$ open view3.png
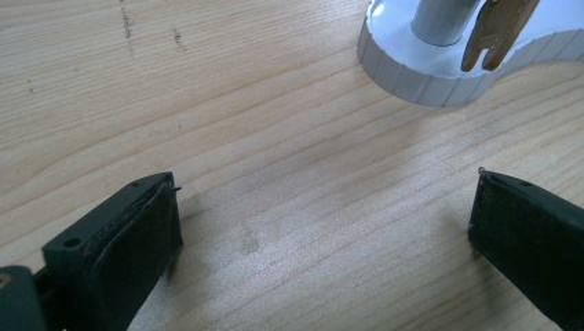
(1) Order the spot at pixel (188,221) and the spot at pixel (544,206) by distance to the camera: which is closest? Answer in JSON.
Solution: {"result": "spot at pixel (544,206)"}
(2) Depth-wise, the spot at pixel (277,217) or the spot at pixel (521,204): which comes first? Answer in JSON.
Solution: {"result": "spot at pixel (521,204)"}
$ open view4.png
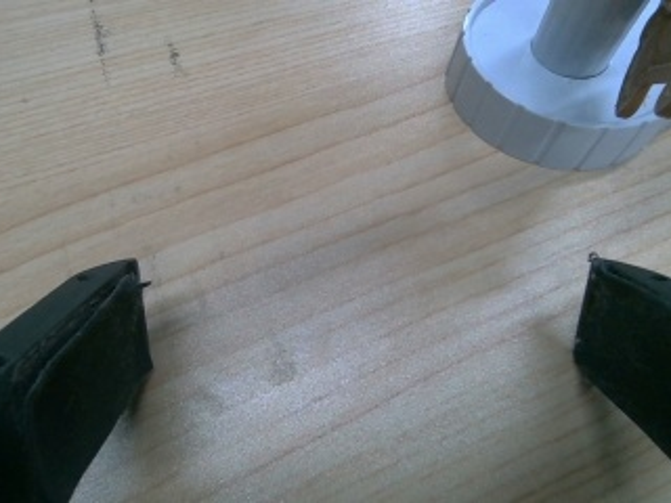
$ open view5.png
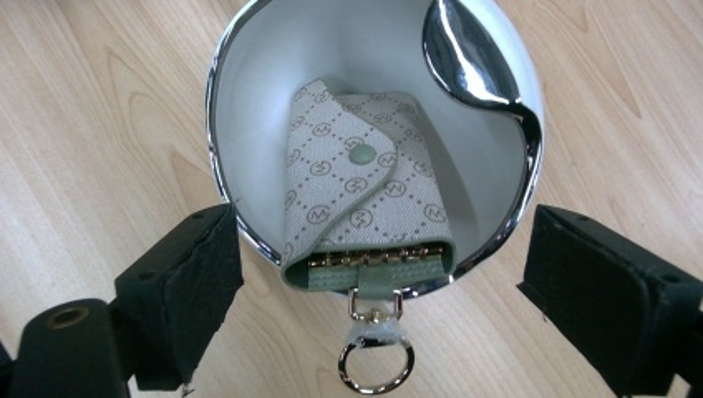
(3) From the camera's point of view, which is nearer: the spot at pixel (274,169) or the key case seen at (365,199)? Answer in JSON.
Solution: {"result": "key case seen at (365,199)"}
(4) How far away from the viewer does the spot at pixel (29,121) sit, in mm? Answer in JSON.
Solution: {"result_mm": 203}
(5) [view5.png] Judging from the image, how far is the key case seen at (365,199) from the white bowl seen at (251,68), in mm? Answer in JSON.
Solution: {"result_mm": 76}
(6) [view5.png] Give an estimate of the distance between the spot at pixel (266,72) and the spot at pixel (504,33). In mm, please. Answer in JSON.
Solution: {"result_mm": 101}
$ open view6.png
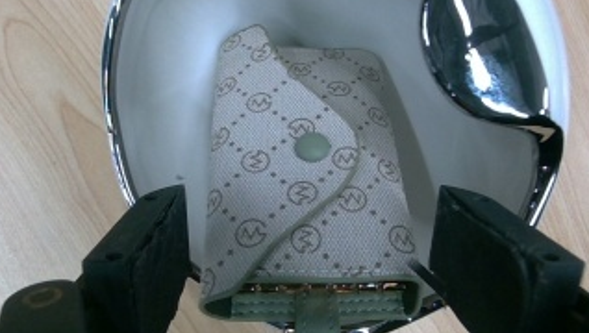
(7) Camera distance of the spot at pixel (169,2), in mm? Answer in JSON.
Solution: {"result_mm": 125}
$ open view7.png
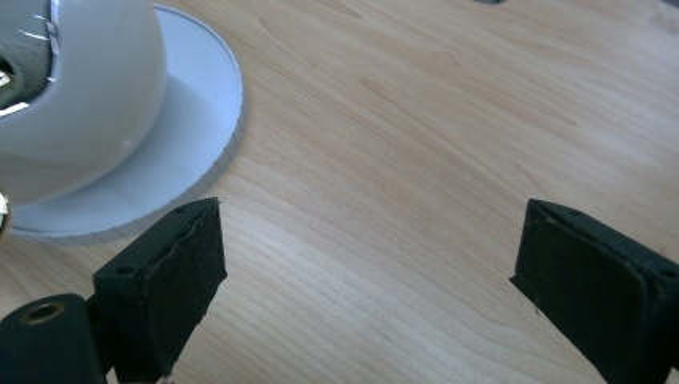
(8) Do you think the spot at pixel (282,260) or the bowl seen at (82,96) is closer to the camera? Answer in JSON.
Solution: {"result": "bowl seen at (82,96)"}
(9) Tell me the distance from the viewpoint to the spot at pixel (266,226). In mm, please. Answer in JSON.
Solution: {"result_mm": 192}
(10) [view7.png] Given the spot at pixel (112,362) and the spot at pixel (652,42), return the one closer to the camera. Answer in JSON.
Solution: {"result": "spot at pixel (112,362)"}
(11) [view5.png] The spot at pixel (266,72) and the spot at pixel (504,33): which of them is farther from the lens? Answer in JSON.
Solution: {"result": "spot at pixel (266,72)"}
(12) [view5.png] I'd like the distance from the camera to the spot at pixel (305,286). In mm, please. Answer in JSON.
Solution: {"result_mm": 136}
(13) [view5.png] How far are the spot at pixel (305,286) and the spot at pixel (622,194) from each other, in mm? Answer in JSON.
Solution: {"result_mm": 233}
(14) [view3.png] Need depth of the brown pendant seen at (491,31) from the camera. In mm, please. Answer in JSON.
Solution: {"result_mm": 82}
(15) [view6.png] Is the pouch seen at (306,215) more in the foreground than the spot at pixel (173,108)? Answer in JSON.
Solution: {"result": true}
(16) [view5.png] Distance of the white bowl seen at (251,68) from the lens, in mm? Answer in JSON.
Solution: {"result_mm": 154}
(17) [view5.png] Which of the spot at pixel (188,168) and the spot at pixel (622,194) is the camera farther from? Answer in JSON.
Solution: {"result": "spot at pixel (622,194)"}
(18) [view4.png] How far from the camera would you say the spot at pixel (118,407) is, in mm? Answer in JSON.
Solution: {"result_mm": 74}
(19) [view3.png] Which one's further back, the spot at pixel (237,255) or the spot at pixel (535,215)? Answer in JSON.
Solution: {"result": "spot at pixel (237,255)"}
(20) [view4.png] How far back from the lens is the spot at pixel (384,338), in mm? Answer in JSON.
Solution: {"result_mm": 99}
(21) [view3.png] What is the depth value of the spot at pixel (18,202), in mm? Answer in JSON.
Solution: {"result_mm": 101}
